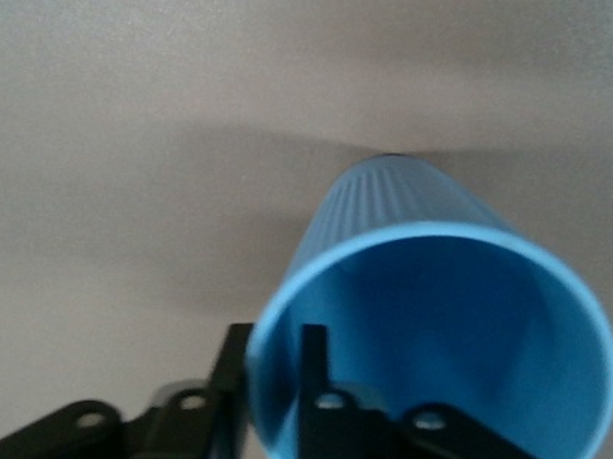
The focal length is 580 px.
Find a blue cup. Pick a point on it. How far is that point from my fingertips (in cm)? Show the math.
Where the fingertips would meet: pixel (276, 382), depth ≈ 16.4 cm
Blue cup: pixel (443, 306), depth ≈ 20.7 cm
Forward = object depth − fingertip depth = 20.7 − 16.4 = 4.3 cm
Right of the fingertips ≈ 5.7 cm
Down from the fingertips ≈ -1.1 cm
Total distance = √(forward² + right² + down²) = √(4.3² + 5.7² + (-1.1)²) = 7.2 cm
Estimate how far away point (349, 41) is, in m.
0.210
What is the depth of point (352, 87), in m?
0.215
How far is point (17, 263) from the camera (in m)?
0.242
